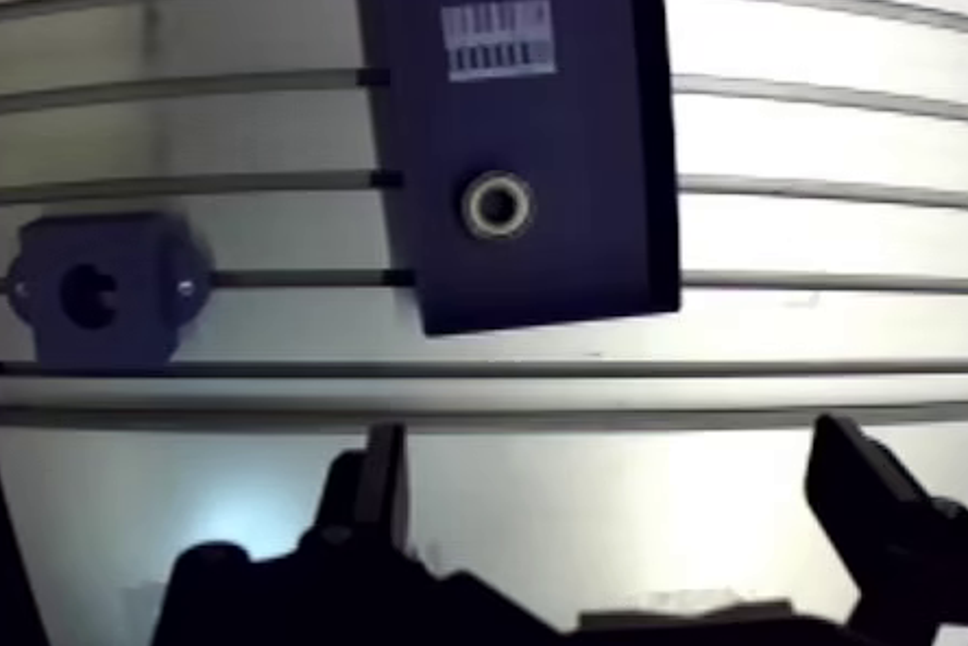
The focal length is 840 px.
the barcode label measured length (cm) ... 5.3
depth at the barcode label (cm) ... 37.2
